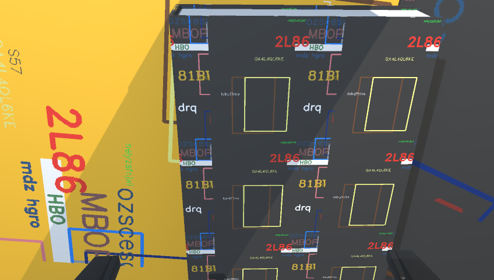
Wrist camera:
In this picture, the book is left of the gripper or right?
The side of the gripper that the book is on is the right.
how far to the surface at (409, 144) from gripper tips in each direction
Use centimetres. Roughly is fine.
The gripper-frame move from the fingertips to the surface at (409, 144) is 8 centimetres right, 1 centimetre up and 7 centimetres forward.
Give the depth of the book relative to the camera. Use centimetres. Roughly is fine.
The book lies at roughly 20 centimetres from the camera.
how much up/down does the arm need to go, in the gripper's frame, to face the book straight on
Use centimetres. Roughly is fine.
From the hand camera's perspective, the book is offset from the gripper centerline by 2 centimetres up.
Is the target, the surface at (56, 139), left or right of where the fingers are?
Relative to my fingers, the surface at (56, 139) is on my left.
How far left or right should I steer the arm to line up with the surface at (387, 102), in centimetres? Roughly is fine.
The left/right gap between the gripper fingers and the surface at (387, 102) measures 7 centimetres right.
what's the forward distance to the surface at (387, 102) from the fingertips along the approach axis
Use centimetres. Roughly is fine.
The forward distance from the fingertips along the gripper's pointing direction to the surface at (387, 102) is 7 centimetres.
